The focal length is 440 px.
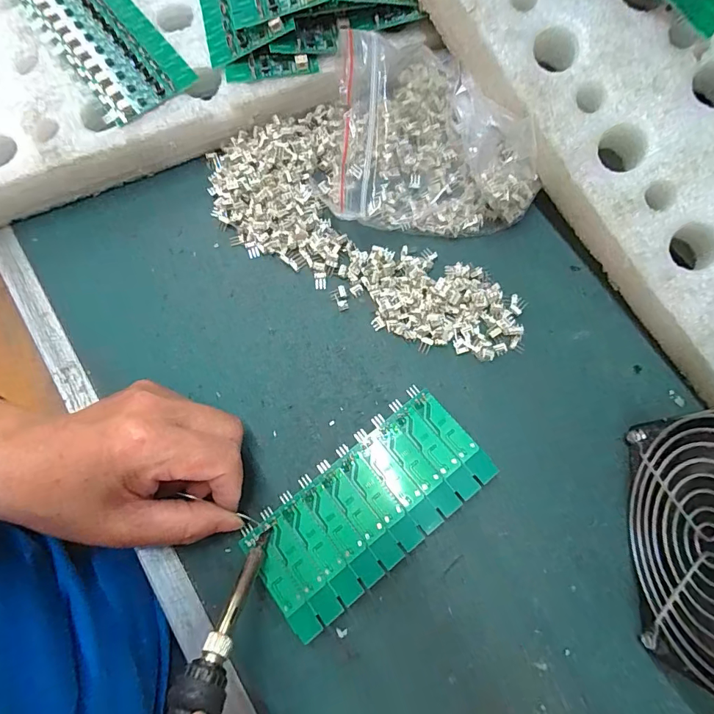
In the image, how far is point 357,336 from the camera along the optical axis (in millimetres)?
283

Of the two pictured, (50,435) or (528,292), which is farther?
(528,292)

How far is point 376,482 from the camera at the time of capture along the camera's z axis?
25.1cm

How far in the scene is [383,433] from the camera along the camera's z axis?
26.0 centimetres

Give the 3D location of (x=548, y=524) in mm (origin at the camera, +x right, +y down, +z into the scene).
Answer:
(110, 96, 252)

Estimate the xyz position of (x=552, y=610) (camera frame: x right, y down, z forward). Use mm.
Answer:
(107, 138, 240)

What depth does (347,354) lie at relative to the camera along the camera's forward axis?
0.918ft

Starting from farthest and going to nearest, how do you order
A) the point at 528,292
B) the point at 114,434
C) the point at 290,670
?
1. the point at 528,292
2. the point at 290,670
3. the point at 114,434

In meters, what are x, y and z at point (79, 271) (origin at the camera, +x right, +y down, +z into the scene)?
(-0.192, -0.059, 0.301)

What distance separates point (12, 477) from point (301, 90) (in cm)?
28.4

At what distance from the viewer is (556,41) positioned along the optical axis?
25.6 cm

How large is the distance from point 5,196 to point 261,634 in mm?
314

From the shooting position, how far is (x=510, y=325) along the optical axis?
0.278m

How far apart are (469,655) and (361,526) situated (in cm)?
8.8

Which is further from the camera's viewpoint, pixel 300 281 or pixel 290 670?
pixel 300 281

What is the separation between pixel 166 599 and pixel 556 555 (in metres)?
0.219

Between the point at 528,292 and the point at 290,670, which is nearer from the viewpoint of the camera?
the point at 290,670

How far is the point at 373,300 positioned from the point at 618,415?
166 millimetres

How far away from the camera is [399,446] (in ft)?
0.842

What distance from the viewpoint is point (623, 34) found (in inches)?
9.93

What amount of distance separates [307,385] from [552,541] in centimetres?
16.8

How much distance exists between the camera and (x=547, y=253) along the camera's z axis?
29.5 centimetres

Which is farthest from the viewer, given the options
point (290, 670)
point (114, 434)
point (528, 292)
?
point (528, 292)
